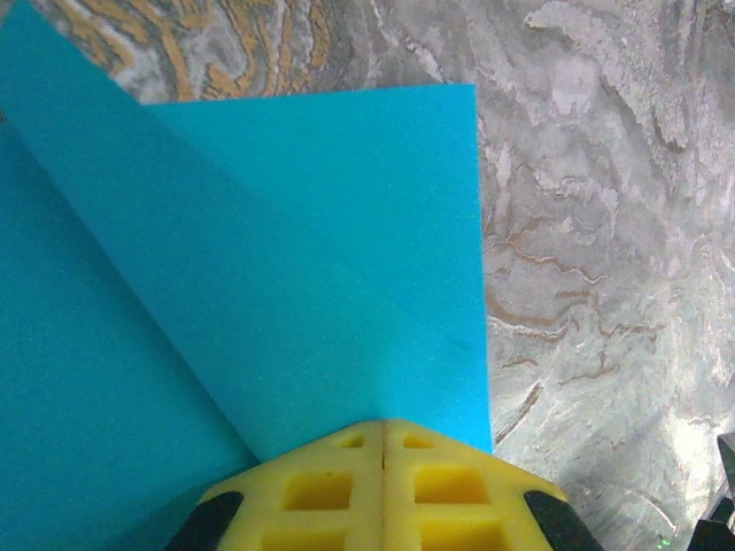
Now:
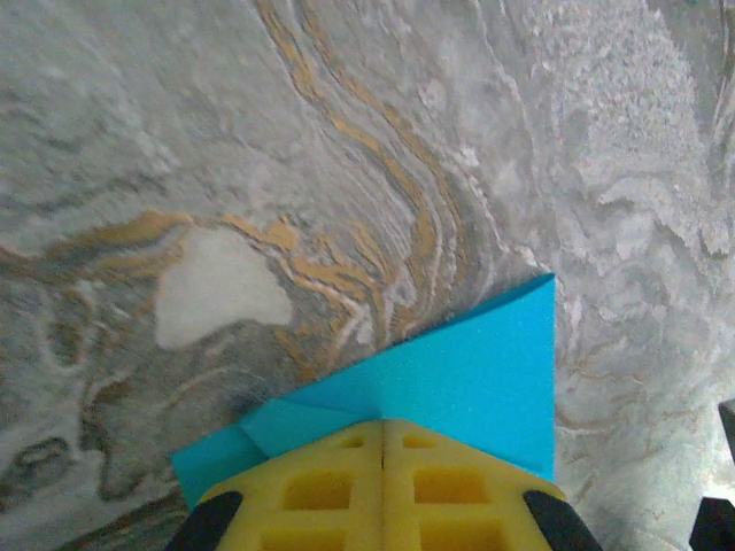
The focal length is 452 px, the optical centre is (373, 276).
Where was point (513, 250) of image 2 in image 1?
[406, 47]
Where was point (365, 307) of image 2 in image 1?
[151, 55]
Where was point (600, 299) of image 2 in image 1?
[534, 157]
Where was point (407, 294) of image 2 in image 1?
[229, 59]
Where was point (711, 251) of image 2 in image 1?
[666, 139]
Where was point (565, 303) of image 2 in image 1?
[488, 149]
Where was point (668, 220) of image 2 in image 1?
[616, 81]
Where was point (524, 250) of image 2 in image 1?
[422, 53]
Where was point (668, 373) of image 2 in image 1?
[623, 277]
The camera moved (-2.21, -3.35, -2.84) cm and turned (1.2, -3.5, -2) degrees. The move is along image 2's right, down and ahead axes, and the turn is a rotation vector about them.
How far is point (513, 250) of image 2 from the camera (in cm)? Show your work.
Match in image 1: (406, 47)
Lens distortion: small
Without the rotation = (406, 47) rotated by (-1.2, 3.5, 2) degrees = (441, 59)
Disparity in y = 59 − 250 = -191 px
Pixels from centre = 59 − 276 = -217 px
Depth = (focal length × move down − pixels from centre × move ahead) ÷ disparity = (452 × (-3.35) − (-217) × (-2.84)) ÷ (-191) = (-1514.2 − 616.28) ÷ (-191) = -2130.48 ÷ (-191) = 11.2 cm
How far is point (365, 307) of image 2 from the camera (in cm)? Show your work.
Match in image 1: (151, 55)
Lens distortion: small
Without the rotation = (151, 55) rotated by (-1.2, 3.5, 2) degrees = (194, 65)
Disparity in y = 65 − 307 = -242 px
Pixels from centre = 65 − 276 = -211 px
Depth = (focal length × move down − pixels from centre × move ahead) ÷ disparity = (452 × (-3.35) − (-211) × (-2.84)) ÷ (-242) = (-1514.2 − 599.24) ÷ (-242) = -2113.44 ÷ (-242) = 8.7 cm
